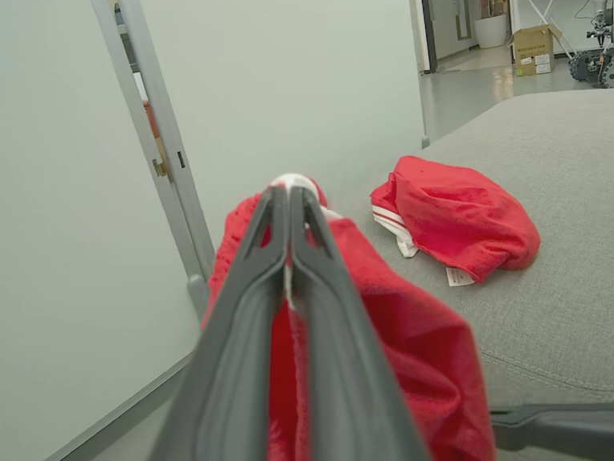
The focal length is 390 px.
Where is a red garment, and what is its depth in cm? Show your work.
Location: (466, 221)
Edge pixels: (390, 173), (531, 262)
Size in the image = sqrt((531 - 390)^2 + (262 - 173)^2) = 167 px
Physical size ≈ 19.8 cm
Depth = focal length * physical size / size in the image = 390 * 19.8 / 167 = 46.2 cm
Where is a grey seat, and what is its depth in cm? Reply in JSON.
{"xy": [613, 159], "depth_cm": 61.9}
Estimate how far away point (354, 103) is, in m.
1.152
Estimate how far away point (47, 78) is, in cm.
63.6
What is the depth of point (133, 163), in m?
0.742
